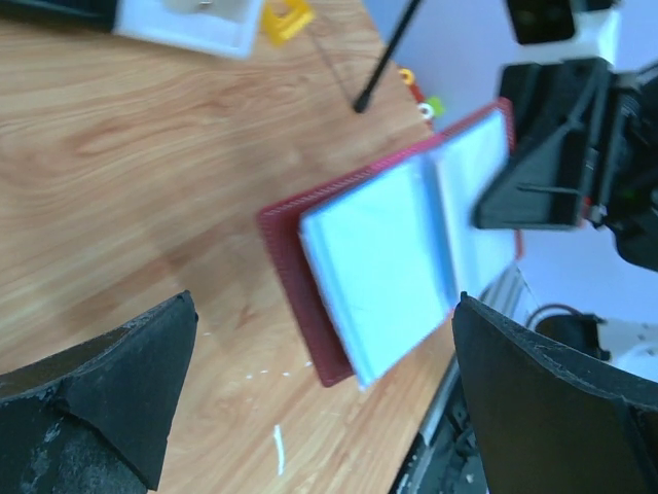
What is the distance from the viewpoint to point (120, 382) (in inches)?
3.66

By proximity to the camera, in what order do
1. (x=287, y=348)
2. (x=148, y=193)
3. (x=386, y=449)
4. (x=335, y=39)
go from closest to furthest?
(x=148, y=193) < (x=287, y=348) < (x=386, y=449) < (x=335, y=39)

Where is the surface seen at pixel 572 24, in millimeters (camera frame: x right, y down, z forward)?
(148, -136, 269)

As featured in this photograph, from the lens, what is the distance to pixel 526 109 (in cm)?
27.4

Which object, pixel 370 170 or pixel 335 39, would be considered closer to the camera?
pixel 370 170

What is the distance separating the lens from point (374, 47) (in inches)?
26.33

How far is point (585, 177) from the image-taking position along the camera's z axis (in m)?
0.26

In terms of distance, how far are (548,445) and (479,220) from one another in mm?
160

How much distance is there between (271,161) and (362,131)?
18.0 cm

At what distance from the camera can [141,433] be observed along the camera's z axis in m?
0.10

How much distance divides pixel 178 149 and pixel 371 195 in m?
0.21

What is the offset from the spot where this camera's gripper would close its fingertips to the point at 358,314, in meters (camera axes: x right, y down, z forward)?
(0.015, 0.012, 0.055)

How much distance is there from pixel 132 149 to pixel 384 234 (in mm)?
208

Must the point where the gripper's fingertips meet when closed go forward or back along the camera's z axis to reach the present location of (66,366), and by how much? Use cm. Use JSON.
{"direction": "back", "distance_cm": 6.5}

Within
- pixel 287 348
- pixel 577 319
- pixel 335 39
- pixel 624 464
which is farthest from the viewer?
pixel 335 39

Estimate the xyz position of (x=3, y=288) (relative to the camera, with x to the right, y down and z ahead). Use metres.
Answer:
(-0.171, 0.022, 0.231)

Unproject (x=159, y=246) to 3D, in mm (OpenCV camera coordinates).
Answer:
(-116, 0, 305)

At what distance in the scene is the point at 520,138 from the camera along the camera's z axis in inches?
10.66

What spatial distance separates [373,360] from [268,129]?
0.931 feet

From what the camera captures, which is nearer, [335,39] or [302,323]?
[302,323]

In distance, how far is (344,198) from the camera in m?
0.19

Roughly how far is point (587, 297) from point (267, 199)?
2.110 feet

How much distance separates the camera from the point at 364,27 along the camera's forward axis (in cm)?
66.8

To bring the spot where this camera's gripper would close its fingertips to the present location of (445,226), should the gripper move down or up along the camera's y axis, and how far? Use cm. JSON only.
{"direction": "up", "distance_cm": 2.9}

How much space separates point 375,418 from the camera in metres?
0.40

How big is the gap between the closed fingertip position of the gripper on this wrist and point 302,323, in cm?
6.1

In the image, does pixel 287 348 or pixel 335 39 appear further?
pixel 335 39
